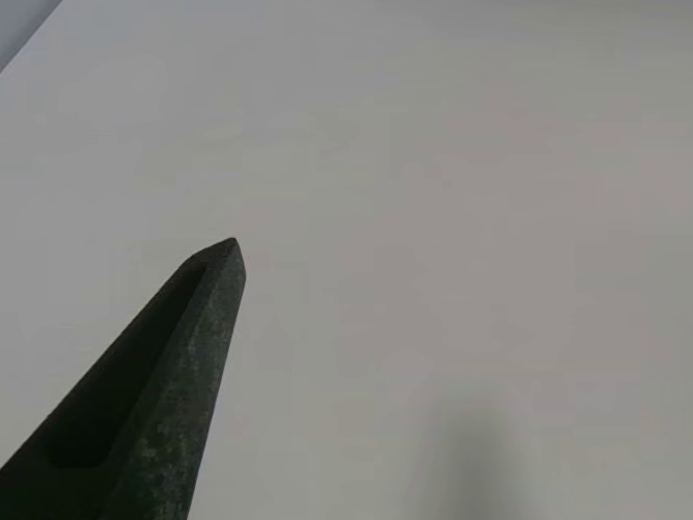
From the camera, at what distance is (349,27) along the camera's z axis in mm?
386

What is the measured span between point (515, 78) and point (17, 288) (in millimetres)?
242

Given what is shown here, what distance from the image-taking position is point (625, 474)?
187mm

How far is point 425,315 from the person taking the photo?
23.8cm

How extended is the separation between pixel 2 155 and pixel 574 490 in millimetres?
286

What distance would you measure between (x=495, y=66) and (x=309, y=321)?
7.28 inches

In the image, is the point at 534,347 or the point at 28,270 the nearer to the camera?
the point at 534,347

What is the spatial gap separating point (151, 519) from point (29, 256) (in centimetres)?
22.2

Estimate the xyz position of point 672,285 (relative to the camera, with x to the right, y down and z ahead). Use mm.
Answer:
(121, 9, 234)

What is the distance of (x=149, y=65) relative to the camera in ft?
1.223

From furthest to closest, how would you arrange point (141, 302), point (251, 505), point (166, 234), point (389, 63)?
point (389, 63), point (166, 234), point (141, 302), point (251, 505)

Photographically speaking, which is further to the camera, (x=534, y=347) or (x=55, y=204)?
(x=55, y=204)

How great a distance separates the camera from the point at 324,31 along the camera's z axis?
0.384m

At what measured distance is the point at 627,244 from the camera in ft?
0.823

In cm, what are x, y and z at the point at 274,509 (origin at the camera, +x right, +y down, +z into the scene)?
(-2.0, 7.2, 19.4)

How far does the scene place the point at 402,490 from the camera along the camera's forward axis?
0.193 meters

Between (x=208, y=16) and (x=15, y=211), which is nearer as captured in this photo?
(x=15, y=211)

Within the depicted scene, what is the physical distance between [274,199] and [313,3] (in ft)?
0.575

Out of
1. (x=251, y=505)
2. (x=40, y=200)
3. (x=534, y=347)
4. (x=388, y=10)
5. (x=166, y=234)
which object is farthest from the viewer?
(x=388, y=10)

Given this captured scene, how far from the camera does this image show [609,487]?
18.5cm

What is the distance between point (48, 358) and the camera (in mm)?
242

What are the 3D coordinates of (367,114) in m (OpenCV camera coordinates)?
(0.011, -0.069, 0.325)

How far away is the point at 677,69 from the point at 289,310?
0.793 feet
